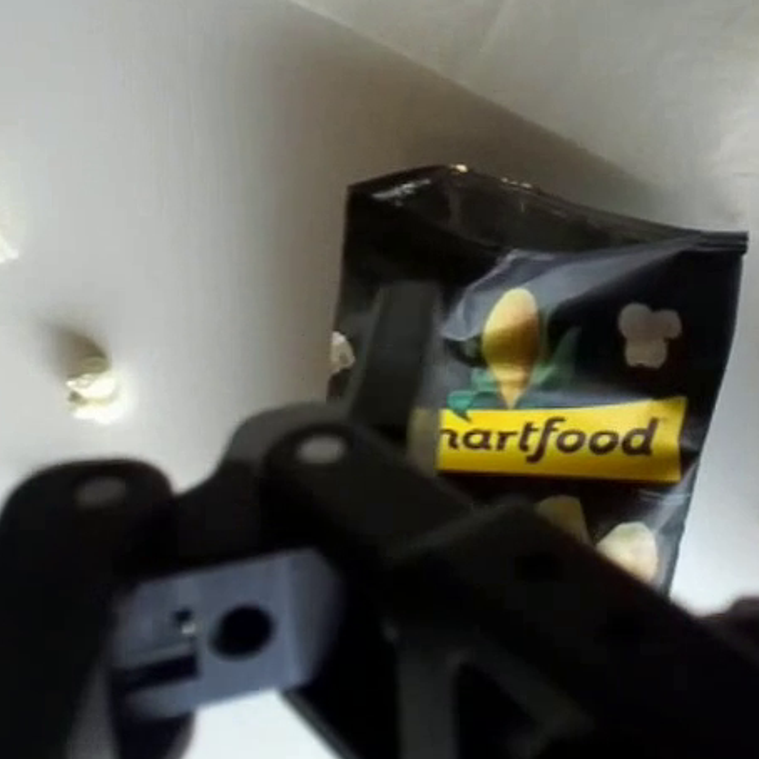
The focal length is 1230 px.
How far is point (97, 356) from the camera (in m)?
0.439
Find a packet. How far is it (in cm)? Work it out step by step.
Position in the image: (537, 310)
Opposite edges: (336, 326), (710, 413)
Size in pixels = √((710 - 336)² + (413 - 326)²) = 384 px
Physical size ≈ 11.3 cm
Distance from the camera = focal length × physical size / size in pixels = 1230 × 11.3 / 384 = 36.2 cm
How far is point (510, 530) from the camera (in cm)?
9.6
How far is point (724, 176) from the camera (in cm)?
36.0
